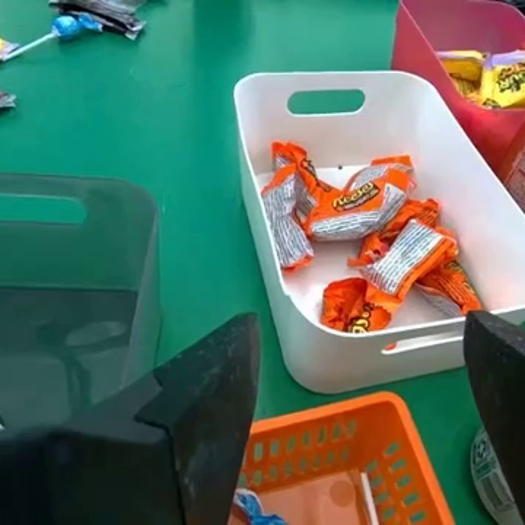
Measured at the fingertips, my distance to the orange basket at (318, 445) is 118 millimeters.
